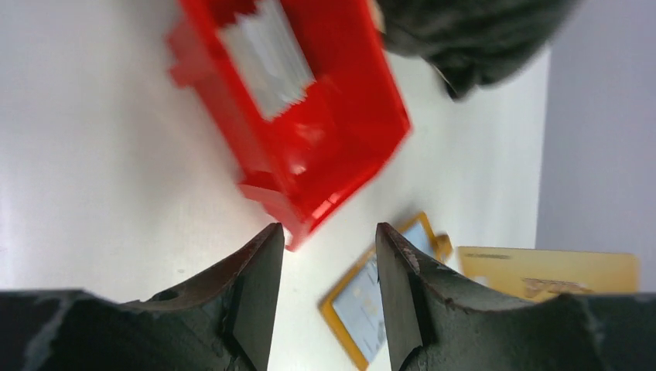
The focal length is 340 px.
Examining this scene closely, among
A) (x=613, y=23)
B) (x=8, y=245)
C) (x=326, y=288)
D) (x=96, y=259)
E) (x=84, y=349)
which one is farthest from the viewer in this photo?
(x=613, y=23)

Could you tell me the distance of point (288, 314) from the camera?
0.967 ft

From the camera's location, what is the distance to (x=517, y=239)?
0.585m

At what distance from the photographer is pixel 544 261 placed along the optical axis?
18.4 cm

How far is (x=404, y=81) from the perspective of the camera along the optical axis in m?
0.365

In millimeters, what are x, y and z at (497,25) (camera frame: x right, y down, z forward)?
(146, -143, 294)

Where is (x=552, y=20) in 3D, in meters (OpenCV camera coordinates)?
(0.200, -0.152, 0.301)

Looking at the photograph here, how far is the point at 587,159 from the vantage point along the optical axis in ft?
2.073

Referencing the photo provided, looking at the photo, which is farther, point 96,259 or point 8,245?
point 96,259

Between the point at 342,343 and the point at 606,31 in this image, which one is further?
the point at 606,31

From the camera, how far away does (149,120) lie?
21.5cm

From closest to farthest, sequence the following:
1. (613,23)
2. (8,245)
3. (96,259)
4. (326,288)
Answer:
(8,245) < (96,259) < (326,288) < (613,23)

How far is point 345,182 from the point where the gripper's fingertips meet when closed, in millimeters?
126

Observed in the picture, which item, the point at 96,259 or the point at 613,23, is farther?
the point at 613,23

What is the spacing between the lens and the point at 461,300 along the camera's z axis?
0.209 feet

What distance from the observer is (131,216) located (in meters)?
0.213

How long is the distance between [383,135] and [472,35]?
0.446ft

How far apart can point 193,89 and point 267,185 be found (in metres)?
0.086

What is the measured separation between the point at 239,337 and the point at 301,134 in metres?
0.223

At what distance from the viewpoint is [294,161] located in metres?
0.283

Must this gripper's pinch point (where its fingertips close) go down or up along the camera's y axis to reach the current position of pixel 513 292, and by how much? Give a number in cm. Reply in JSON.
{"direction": "down", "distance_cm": 4.6}

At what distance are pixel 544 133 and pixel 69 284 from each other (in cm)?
71.6

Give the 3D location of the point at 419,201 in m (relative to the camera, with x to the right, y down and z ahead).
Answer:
(0.103, 0.018, 0.398)

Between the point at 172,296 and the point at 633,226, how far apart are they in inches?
30.20

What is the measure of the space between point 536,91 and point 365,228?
45.3 cm

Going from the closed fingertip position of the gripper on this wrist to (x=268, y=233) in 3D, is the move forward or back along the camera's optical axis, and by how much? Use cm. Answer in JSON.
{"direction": "back", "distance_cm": 2.5}

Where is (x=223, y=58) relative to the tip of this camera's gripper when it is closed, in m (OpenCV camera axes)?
(-0.052, -0.082, 0.016)
